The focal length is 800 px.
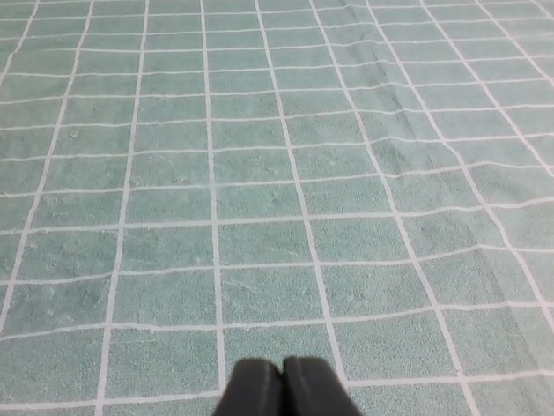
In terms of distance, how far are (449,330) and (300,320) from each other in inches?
2.52

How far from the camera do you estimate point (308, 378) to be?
4.21 inches

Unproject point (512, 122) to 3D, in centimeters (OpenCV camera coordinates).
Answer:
(14.9, -5.5, 51.3)

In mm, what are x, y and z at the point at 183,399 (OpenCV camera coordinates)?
(-37, 76, 314)

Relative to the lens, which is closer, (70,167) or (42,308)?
(42,308)

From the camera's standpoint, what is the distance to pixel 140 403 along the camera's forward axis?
312mm

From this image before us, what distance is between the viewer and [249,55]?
0.605 metres

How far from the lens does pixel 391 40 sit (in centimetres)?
63.0

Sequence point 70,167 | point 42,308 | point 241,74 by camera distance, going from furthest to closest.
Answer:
point 241,74
point 70,167
point 42,308

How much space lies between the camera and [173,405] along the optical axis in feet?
1.021

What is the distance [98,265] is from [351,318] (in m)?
0.125

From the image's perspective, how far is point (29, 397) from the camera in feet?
1.029

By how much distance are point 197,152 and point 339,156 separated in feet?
0.278

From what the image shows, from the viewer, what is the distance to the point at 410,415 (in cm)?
30.7

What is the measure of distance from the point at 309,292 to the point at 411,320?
4.8cm

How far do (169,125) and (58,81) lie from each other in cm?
10.9

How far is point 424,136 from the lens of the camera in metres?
0.496

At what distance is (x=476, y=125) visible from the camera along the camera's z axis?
50.8 centimetres

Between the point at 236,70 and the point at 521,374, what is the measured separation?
33.2 cm

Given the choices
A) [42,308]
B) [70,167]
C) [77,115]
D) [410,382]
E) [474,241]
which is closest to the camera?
[410,382]

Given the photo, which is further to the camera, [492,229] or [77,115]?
[77,115]

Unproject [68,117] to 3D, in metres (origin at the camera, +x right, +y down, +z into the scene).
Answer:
(-0.135, -0.059, 0.515)

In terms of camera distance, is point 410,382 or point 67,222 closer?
point 410,382
